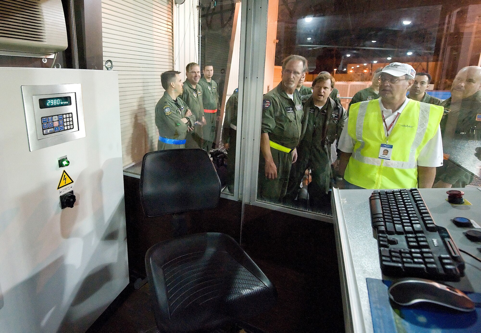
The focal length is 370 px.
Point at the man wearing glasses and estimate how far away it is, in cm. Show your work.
Position in the image: (280, 131)
Edge pixels: (268, 200), (293, 54)
Size in the image = √((293 − 268)² + (200 − 54)²) = 148 px
Actual size ≈ 100.9 cm
Distance = focal length × actual size / size in the image = 370 × 100.9 / 148 = 252.2 cm
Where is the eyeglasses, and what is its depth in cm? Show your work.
Position in the image: (390, 79)
Edge pixels: (377, 79), (408, 78)
Size in the image = √((408 − 377)² + (79 − 78)²) = 31 px
Actual size ≈ 17.2 cm
Distance = focal length × actual size / size in the image = 370 × 17.2 / 31 = 205.3 cm
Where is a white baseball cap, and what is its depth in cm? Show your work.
Position in the image: (399, 69)
Edge pixels: (382, 68), (415, 71)
Size in the image = √((415 − 382)² + (71 − 68)²) = 33 px
Actual size ≈ 18.1 cm
Distance = focal length × actual size / size in the image = 370 × 18.1 / 33 = 202.9 cm
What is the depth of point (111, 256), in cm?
232.8
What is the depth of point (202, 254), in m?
1.931
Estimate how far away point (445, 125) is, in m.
2.049
